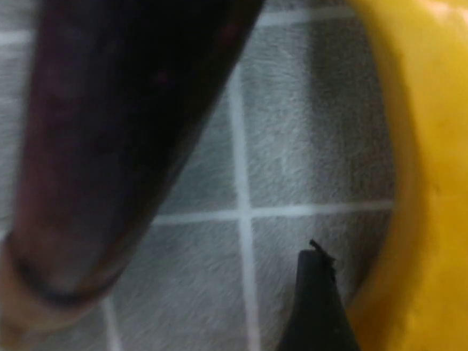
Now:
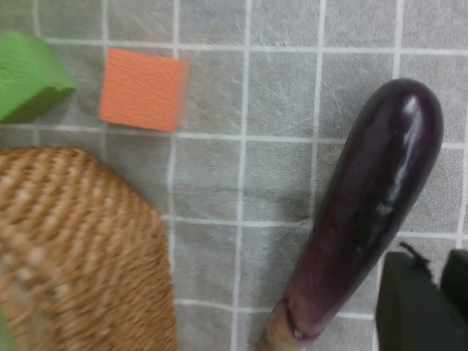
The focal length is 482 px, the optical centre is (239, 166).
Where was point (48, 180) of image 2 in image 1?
out of view
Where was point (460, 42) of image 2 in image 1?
out of view
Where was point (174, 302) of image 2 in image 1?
out of view
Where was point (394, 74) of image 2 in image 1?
out of view
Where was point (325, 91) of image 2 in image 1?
out of view
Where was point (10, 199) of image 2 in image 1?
out of view
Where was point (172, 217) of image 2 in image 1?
out of view
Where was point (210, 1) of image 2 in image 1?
out of view
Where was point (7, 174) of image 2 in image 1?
out of view
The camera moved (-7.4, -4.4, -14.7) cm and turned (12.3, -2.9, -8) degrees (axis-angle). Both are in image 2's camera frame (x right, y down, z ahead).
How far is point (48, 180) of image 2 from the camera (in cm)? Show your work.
Same point in image 1: out of view, so can't triangulate
Depth by eye ≈ 21.4 cm
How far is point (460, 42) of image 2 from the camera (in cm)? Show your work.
Same point in image 1: out of view, so can't triangulate
Depth by eye ≈ 24.9 cm
